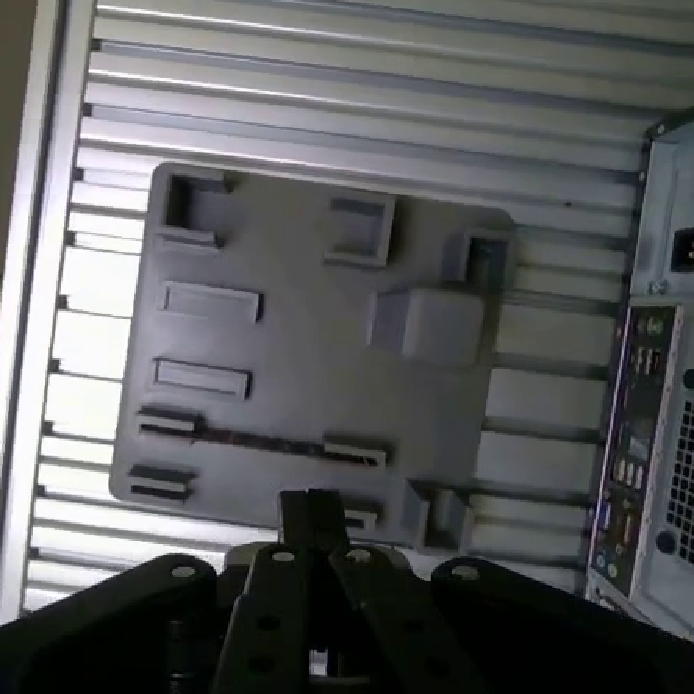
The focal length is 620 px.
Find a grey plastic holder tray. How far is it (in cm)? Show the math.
Pixel: (311, 338)
Edges: (132, 331), (487, 383)
Size in pixels = sqrt((487 - 132)^2 + (383 - 331)^2) = 359 px
True size: about 21.5 cm
Distance from the camera = focal length * true size / size in pixels = 620 * 21.5 / 359 = 37.1 cm
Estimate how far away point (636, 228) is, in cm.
36.6
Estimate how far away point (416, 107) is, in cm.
36.8
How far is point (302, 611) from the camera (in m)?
0.093
